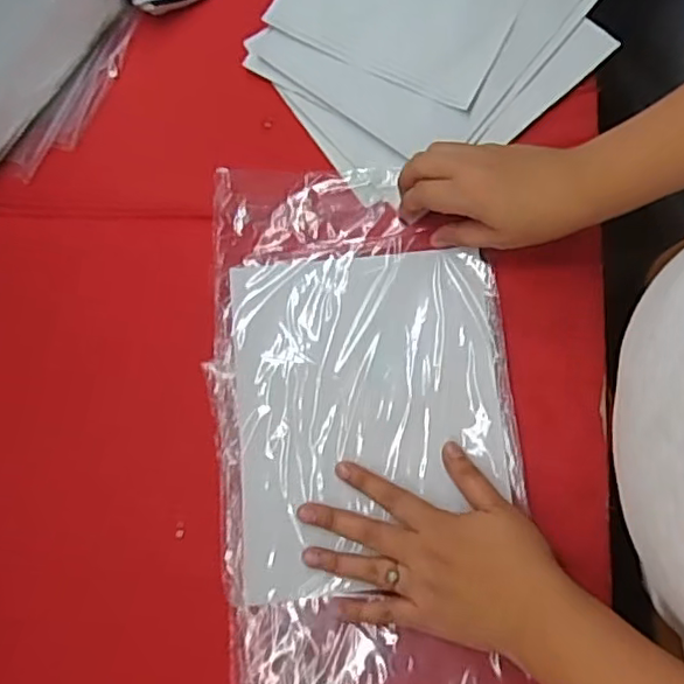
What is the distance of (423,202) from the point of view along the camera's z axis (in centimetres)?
53.9

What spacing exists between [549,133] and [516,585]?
376 mm

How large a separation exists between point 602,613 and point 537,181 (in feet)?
0.96

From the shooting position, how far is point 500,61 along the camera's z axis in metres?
0.60

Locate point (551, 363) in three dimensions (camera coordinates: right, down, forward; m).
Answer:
(0.170, 0.017, 0.542)

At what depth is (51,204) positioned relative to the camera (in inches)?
25.02

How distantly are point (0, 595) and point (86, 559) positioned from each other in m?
0.07

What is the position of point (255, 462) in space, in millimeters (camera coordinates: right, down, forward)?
(-63, 91, 560)

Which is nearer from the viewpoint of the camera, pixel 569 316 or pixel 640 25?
pixel 569 316

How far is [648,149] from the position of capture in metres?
0.43

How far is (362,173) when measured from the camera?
597 millimetres

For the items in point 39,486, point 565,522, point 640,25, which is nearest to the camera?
point 565,522

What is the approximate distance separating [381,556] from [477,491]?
0.279 feet

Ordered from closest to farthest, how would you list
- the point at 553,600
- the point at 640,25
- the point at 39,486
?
the point at 553,600 < the point at 39,486 < the point at 640,25

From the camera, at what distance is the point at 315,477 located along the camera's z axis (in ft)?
1.81

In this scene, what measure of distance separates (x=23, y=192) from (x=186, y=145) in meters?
0.14

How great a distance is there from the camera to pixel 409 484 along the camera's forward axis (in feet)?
1.76

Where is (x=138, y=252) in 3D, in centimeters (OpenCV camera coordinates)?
(-17.3, -8.0, 63.7)

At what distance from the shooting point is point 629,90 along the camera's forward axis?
117.6 centimetres

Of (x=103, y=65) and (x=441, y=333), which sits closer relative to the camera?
(x=441, y=333)

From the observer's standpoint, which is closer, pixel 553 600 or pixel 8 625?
pixel 553 600

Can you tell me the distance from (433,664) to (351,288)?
286mm

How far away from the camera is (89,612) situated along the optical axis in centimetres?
59.4
